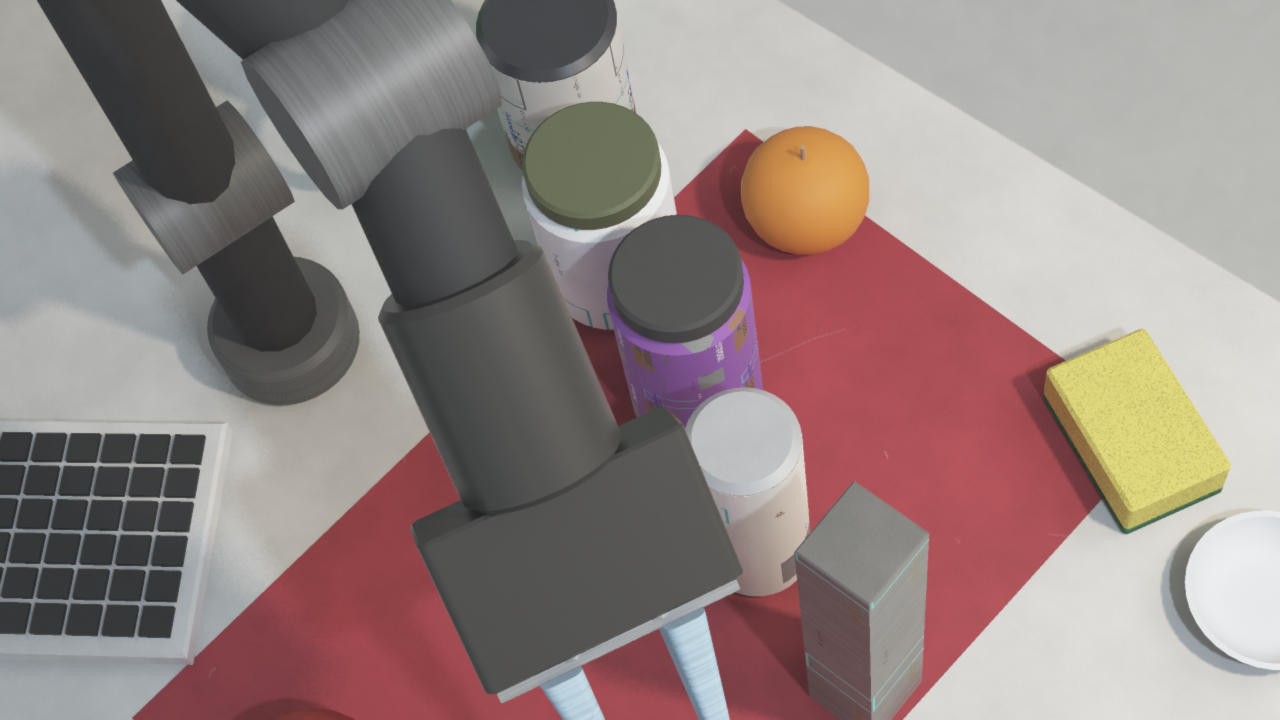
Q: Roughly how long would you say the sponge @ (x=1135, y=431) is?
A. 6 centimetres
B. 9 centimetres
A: B
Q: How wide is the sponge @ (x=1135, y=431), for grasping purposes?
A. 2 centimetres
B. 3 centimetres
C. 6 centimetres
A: C
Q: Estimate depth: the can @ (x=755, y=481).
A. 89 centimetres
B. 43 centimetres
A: A
